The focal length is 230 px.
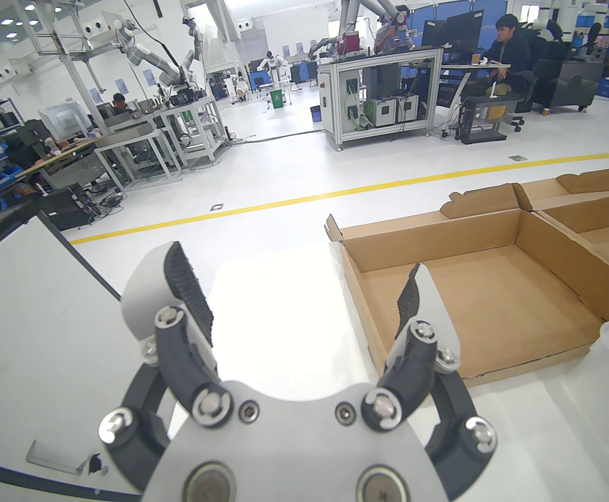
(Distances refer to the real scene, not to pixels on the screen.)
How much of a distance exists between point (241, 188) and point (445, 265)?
8.049 feet

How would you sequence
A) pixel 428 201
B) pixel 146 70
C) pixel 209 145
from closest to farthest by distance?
pixel 428 201 → pixel 209 145 → pixel 146 70

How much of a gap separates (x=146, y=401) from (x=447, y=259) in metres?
0.45

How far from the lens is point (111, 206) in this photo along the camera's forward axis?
2889mm

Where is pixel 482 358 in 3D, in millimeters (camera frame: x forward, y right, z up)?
(261, 223, -126)

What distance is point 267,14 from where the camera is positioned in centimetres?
520.1

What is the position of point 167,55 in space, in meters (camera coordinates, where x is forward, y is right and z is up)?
(3.169, -1.922, 2.953)

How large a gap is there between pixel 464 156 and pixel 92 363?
3.03m

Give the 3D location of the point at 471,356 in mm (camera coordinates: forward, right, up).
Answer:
(265, 213, -125)

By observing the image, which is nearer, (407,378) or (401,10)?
(407,378)

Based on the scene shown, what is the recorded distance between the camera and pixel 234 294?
1.373 ft

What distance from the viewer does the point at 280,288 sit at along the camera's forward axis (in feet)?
1.34

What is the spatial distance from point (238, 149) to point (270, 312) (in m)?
3.96

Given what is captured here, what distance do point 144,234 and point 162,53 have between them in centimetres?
310.0

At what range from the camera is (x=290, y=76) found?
633.2cm

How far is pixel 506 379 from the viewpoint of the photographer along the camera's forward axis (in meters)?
0.24

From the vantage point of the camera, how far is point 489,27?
7.388 ft

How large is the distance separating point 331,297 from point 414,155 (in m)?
2.64

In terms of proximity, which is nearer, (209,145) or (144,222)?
(144,222)

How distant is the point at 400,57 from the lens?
2409 mm

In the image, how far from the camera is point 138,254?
75.45 inches

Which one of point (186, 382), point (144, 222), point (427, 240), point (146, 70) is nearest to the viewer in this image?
point (186, 382)

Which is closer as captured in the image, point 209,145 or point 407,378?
point 407,378
